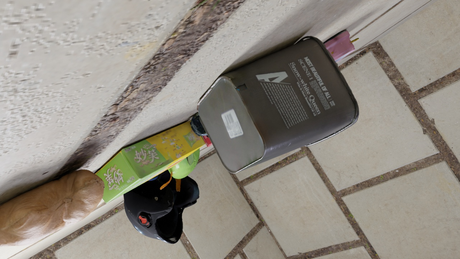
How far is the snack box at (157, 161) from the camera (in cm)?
73.6
